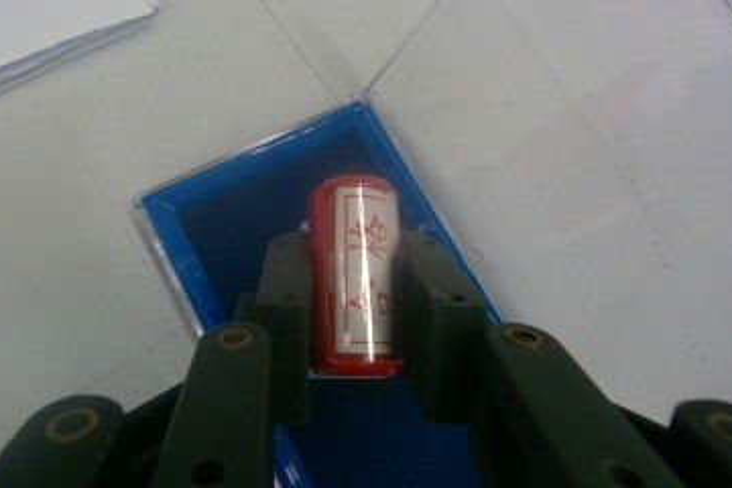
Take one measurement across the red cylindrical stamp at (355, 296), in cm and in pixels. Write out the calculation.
True span ≈ 4.3 cm
Edge pixels: (353, 175), (357, 375)
Span in pixels = √((357 − 353)² + (375 − 175)²) = 200 px
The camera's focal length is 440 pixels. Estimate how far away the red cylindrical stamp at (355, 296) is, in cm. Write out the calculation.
Distance = focal length × true span ÷ span in pixels = 440 × 4.3 ÷ 200 = 9.5 cm
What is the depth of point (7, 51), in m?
0.152
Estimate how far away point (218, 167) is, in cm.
14.1
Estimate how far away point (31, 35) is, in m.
0.155
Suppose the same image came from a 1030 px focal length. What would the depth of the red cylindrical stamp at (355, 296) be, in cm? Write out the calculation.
Distance = focal length × true span ÷ span in pixels = 1030 × 4.3 ÷ 200 = 22.1 cm
